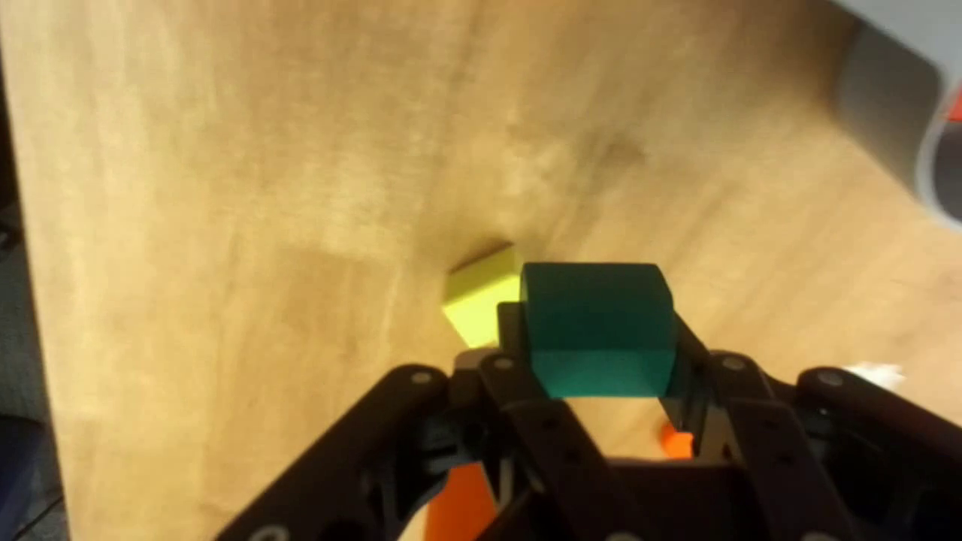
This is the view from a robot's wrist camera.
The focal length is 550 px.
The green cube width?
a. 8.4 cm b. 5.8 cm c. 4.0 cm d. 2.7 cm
c
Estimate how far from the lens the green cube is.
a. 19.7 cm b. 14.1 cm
b
